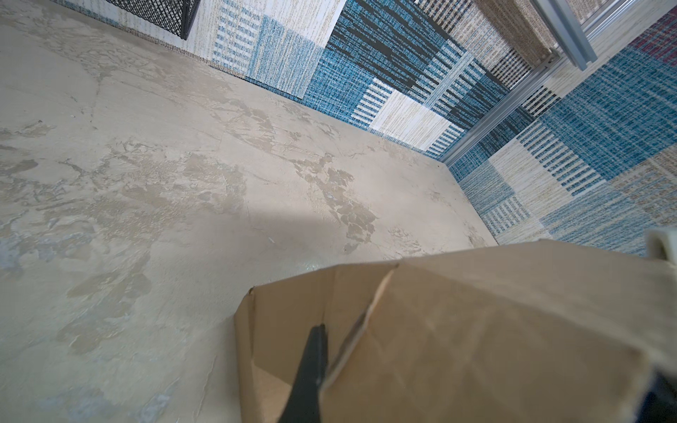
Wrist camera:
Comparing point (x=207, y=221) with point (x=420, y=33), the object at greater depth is point (x=420, y=33).
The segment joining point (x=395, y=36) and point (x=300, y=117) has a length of 26.6 centimeters.
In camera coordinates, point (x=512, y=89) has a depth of 68.1 centimeters.
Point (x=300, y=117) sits 48.7 centimeters from the camera.
